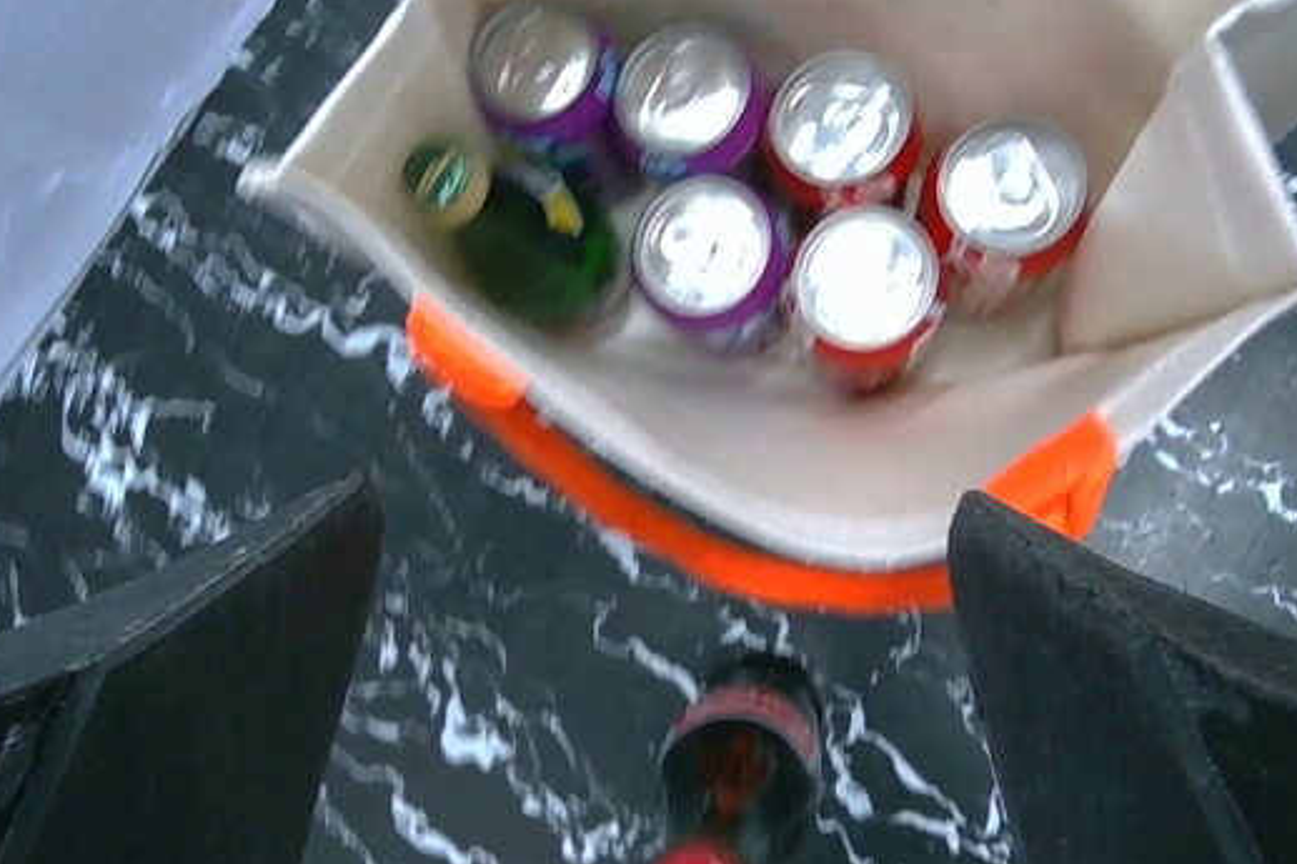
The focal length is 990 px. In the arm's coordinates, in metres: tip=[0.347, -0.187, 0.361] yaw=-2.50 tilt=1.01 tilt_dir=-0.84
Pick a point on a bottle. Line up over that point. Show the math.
Bottle: pixel (724, 775)
Going straight down, the gripper lands at: (720, 507)
Gap right in the picture ≈ -0.006 m
Gap up in the picture ≈ -0.084 m
Picture right, in the arm's axes = (cos(yaw), sin(yaw)) = (cos(-2.50), sin(-2.50)) = (-0.801, -0.598)
Picture up, in the arm's axes = (-sin(yaw), cos(yaw)) = (0.598, -0.801)
Move = gap right × picture right + gap up × picture up = -0.006 × (-0.801, -0.598) + (-0.084) × (0.598, -0.801) = (-0.045, 0.071) m
Goal = tip + move = (0.347, -0.187) + (-0.045, 0.071) = (0.302, -0.116) m
Distance to move = √((-0.045)² + 0.071²) = 0.084 m
Already lined up (within 0.02 m)? 0.084 ≥ 0.02, so no
